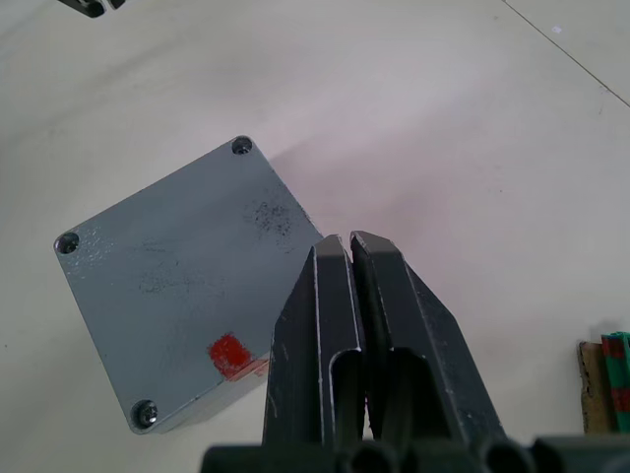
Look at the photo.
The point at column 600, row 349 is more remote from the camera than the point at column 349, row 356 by 3.6 in.
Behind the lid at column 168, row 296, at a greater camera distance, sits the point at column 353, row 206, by 2.7 in.
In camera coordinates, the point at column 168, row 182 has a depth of 5.4 in.
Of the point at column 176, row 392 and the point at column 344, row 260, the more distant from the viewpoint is the point at column 176, row 392.
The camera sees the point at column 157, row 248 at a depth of 5.0 in.
